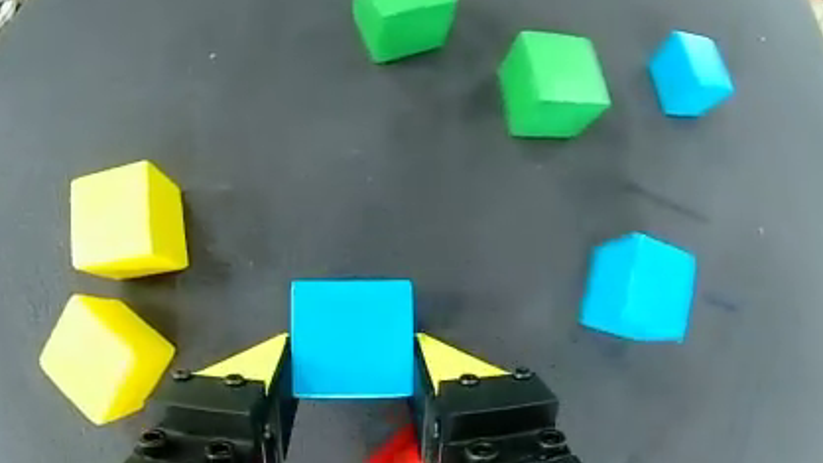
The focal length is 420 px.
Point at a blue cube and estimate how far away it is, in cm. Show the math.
Position in the image: (351, 335)
Opposite edges: (290, 339), (414, 339)
Span in pixels = 414 − 290 = 124 px
Real span ≈ 3.1 cm
Depth = focal length × real span / span in pixels = 420 × 3.1 / 124 = 10.5 cm
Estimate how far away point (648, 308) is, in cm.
10.5
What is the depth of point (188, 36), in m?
0.162
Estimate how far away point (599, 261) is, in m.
0.134
